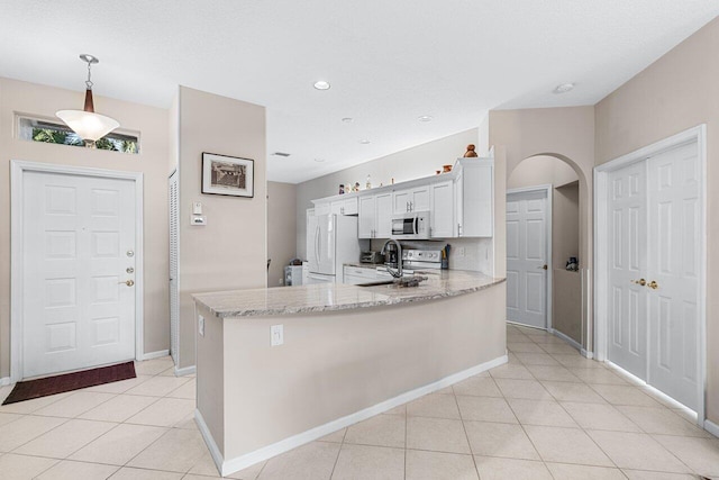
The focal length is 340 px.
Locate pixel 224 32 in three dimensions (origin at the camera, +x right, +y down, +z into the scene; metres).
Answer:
(-0.97, -1.50, 2.45)

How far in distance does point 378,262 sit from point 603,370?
133 inches

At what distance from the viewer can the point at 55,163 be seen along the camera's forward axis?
330cm

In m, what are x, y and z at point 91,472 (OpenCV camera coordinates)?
(-1.49, 1.29, 1.89)

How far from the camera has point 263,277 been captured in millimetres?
3830

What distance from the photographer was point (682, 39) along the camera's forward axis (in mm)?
2531

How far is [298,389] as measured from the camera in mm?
2121

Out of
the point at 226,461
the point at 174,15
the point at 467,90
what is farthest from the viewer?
the point at 467,90

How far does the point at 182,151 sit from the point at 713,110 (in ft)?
14.0

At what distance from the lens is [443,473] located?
74.0 inches

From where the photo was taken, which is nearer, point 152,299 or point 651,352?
point 651,352

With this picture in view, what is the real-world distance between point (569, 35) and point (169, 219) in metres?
4.12

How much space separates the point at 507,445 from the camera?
7.04 ft

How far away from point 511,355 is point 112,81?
16.2ft

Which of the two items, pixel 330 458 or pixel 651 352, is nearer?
pixel 330 458

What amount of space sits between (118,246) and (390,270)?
294 centimetres

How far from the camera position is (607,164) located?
3.47 metres

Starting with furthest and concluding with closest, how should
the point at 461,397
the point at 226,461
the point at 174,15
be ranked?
the point at 461,397
the point at 174,15
the point at 226,461

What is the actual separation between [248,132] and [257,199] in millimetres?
731

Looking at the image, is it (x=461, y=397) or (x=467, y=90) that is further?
(x=467, y=90)

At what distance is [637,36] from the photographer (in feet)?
8.14

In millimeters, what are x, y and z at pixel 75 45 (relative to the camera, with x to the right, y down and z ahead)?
(-2171, -1487, 2602)

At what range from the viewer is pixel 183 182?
333 centimetres
